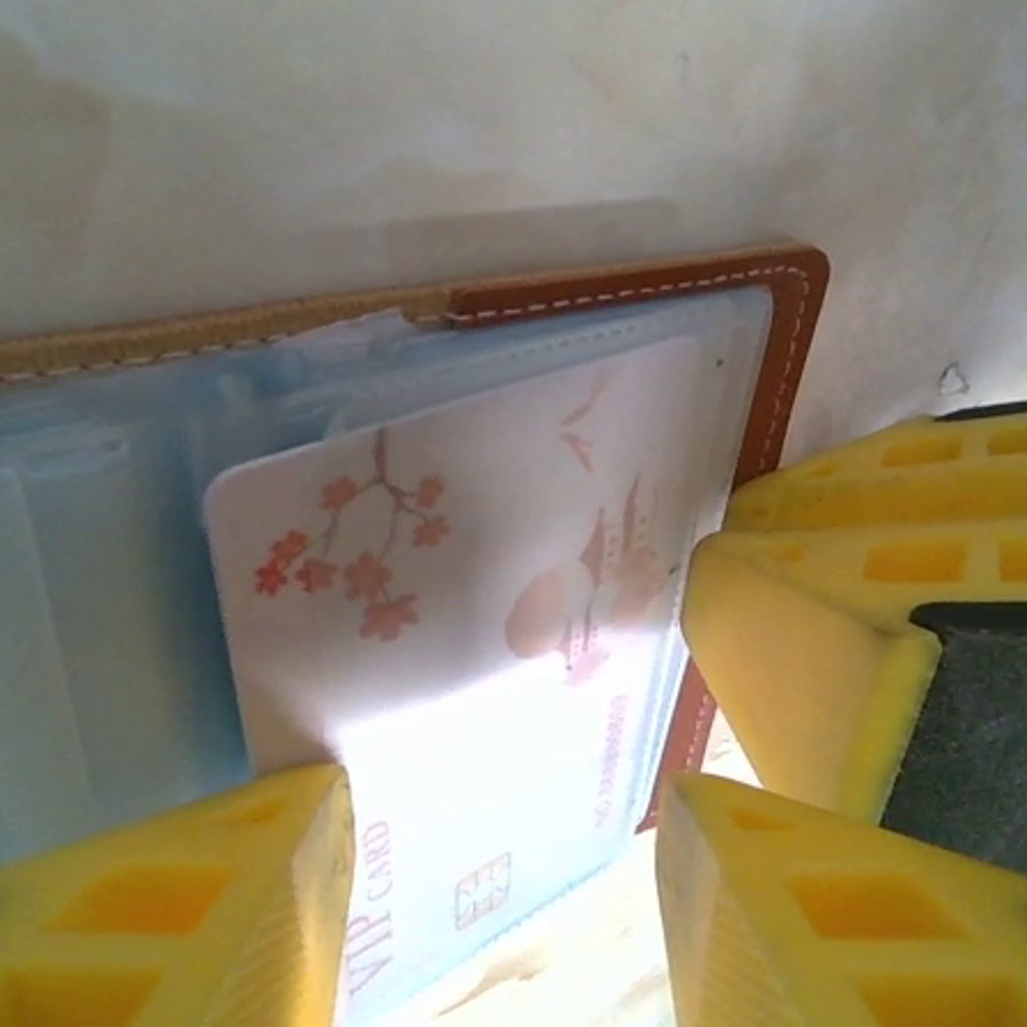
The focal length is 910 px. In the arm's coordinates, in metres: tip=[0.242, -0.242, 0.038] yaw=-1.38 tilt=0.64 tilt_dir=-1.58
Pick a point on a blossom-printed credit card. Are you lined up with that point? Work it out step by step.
Blossom-printed credit card: at (446, 593)
Spot straight below the gripper: (418, 708)
Error right in the picture ≈ 0.005 m
Error up in the picture ≈ 0.015 m
Picture right, in the arm's axes = (cos(yaw), sin(yaw)) = (cos(-1.38), sin(-1.38)) = (0.190, -0.982)
Picture up, in the arm's axes = (-sin(yaw), cos(yaw)) = (0.982, 0.190)
Move = error right × picture right + error up × picture up = 0.005 × (0.190, -0.982) + 0.015 × (0.982, 0.190) = (0.016, -0.002) m
Goal = tip + move = (0.242, -0.242) + (0.016, -0.002) = (0.258, -0.244) m
Distance to move = √(0.016² + (-0.002)²) = 0.016 m
Lined up (within 0.02 m)? 0.016 < 0.02, so yes
